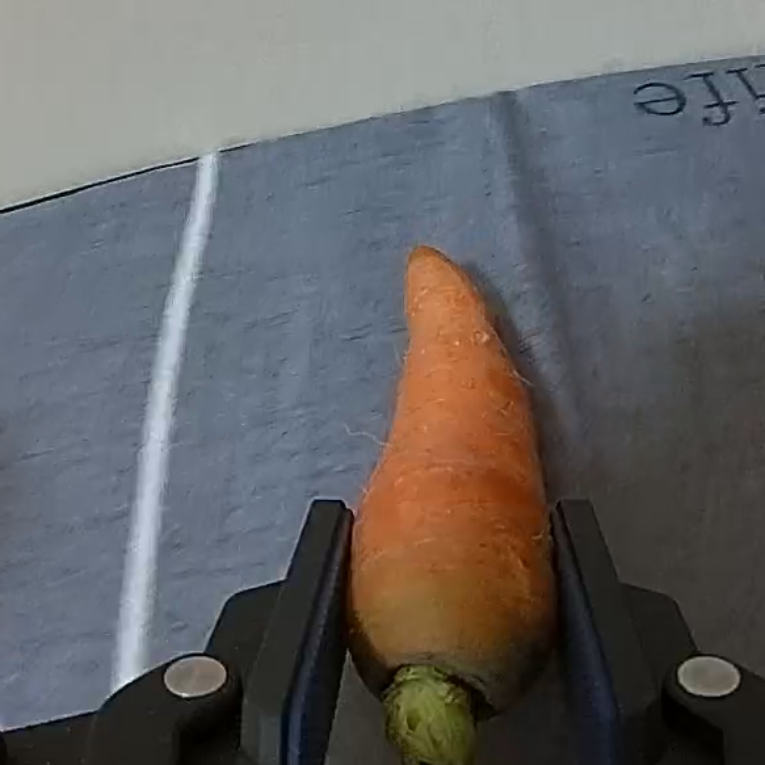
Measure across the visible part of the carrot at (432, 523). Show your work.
Real size ≈ 2.7 cm
Edges: (354, 523), (546, 523)
Size in the image = 546 - 354 = 192 px
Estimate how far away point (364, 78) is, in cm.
24.1
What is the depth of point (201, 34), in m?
0.23
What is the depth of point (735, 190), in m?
0.20
